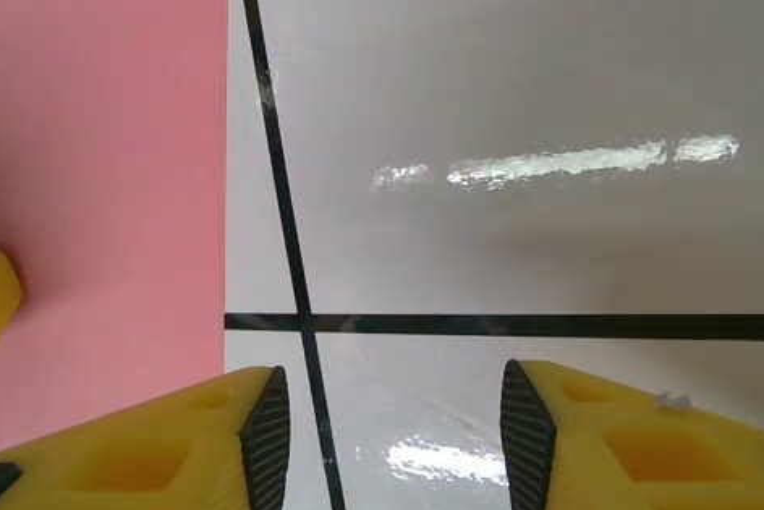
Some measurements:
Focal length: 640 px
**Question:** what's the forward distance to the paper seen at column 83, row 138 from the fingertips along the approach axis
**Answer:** About 8.2 cm.

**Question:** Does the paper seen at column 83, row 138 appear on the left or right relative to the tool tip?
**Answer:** Left.

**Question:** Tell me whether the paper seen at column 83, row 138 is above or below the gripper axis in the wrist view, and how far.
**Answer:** Up: 0.4 cm.

